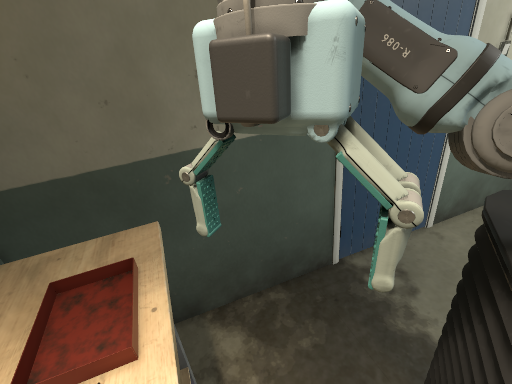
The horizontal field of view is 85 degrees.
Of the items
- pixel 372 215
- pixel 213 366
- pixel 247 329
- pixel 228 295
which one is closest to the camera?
pixel 213 366

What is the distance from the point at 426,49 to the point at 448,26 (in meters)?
1.604

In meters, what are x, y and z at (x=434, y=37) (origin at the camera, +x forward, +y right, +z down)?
(0.283, 0.182, -0.157)

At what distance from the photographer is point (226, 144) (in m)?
0.189

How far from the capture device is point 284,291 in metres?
1.741

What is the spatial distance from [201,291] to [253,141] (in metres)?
0.904

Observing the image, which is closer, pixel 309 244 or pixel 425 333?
pixel 425 333

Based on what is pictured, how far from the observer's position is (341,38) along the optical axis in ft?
0.383

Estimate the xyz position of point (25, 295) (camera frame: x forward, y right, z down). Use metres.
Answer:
(0.688, -0.571, 0.256)

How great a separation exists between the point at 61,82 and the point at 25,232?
62.2cm

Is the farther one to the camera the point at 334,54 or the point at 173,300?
the point at 173,300

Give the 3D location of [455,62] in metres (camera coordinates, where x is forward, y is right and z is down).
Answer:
(0.271, 0.195, -0.126)

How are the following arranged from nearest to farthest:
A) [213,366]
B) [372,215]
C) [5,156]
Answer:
1. [5,156]
2. [213,366]
3. [372,215]

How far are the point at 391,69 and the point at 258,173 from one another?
3.644 ft

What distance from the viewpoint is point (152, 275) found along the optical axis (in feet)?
2.306

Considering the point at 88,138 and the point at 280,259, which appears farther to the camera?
the point at 280,259

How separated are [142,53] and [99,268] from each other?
0.768 meters

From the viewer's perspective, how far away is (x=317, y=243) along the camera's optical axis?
1770 mm

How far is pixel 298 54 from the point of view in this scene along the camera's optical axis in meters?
0.126

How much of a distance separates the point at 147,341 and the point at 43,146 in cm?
87.6

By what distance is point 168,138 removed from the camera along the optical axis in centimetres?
117.1

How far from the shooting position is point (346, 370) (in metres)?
1.299

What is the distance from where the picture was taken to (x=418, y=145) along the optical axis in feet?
5.705
